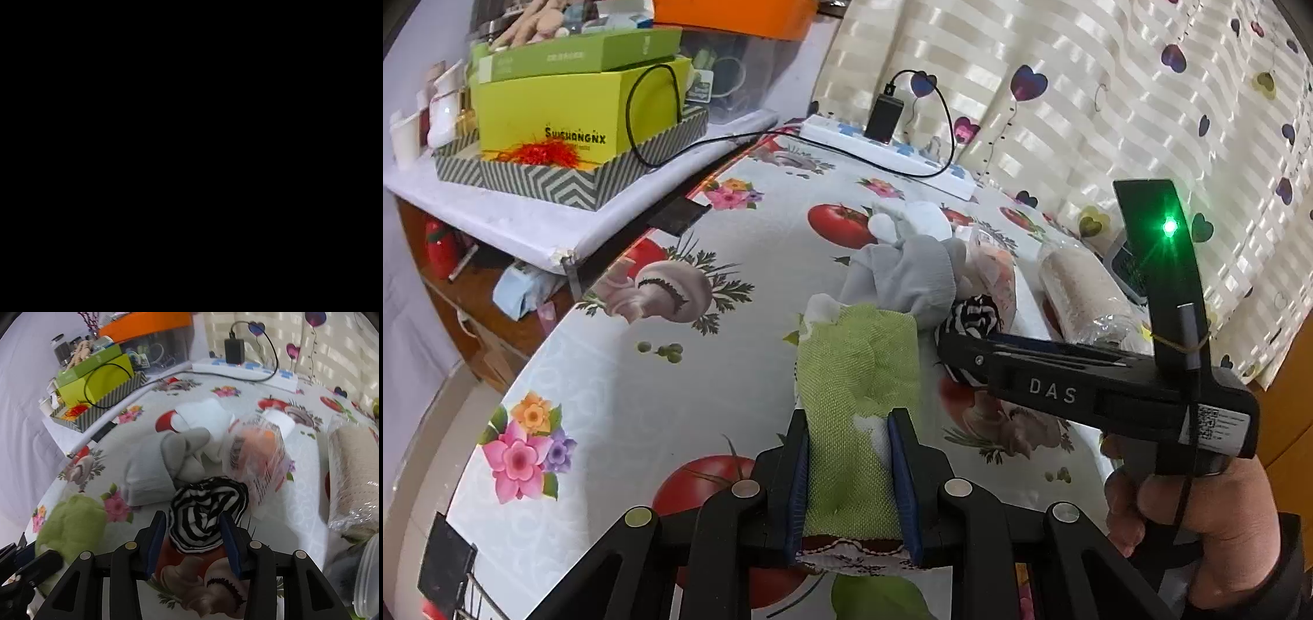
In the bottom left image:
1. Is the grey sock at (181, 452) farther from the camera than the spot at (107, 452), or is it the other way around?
The spot at (107, 452)
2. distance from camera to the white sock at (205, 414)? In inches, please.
6 inches
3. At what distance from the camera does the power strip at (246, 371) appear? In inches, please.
11 inches
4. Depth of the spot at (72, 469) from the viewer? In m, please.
0.20 metres
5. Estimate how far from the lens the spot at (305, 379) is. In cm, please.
30 centimetres
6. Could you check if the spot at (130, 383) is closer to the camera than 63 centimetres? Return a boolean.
True
